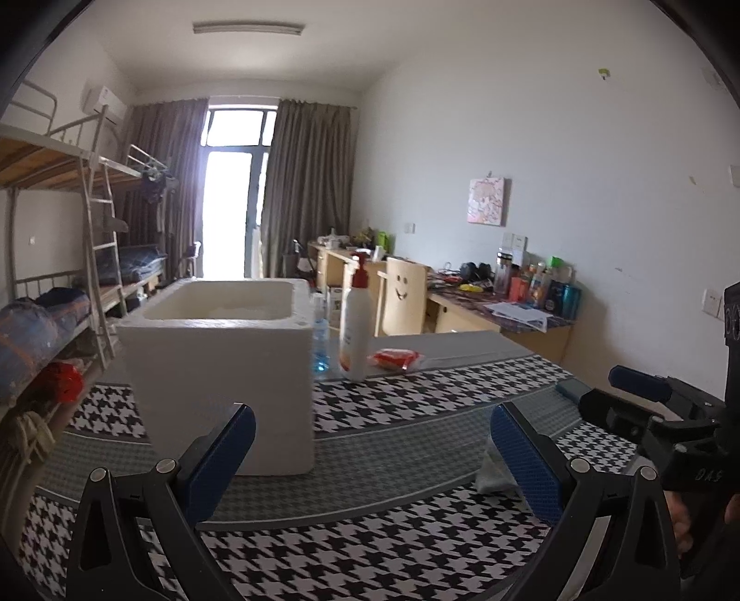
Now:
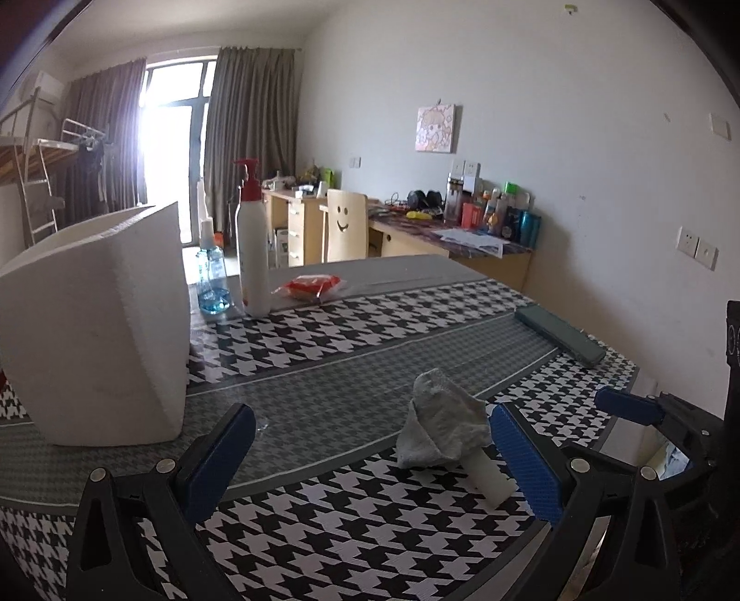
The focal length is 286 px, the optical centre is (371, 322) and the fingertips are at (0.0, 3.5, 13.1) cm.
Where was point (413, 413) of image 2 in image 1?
[487, 457]
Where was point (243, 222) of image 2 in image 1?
[352, 304]
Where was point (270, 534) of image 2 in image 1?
[393, 537]
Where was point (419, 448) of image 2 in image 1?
[493, 479]
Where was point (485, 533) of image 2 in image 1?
[532, 537]
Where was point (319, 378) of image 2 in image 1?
[415, 433]
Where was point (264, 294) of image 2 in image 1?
[363, 364]
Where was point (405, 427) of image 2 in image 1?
[482, 467]
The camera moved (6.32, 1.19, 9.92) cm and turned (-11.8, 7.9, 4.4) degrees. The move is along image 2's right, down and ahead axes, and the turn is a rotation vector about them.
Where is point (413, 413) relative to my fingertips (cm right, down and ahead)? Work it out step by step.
Same point in image 1: (487, 457)
Lens distortion: too large to triangulate
Estimated depth ≈ 19.4 cm
Right of the camera ≈ 2.9 cm
Down from the camera ≈ 6.5 cm
From the fingertips = (right, down, depth) - fingertips = (2.9, 6.5, 19.4) - (0.0, 3.5, 13.1) = (2.9, 3.0, 6.3) cm
Would closing now pinch that exact spot? no
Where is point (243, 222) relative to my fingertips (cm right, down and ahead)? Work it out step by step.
Same point in image 1: (352, 304)
Lens distortion: too large to triangulate
Estimated depth ≈ 29.4 cm
Right of the camera ≈ -14.9 cm
Down from the camera ≈ -11.6 cm
From the fingertips = (right, down, depth) - fingertips = (-14.9, -11.6, 29.4) - (0.0, 3.5, 13.1) = (-14.9, -15.1, 16.3) cm
Would closing now pinch that exact spot? no
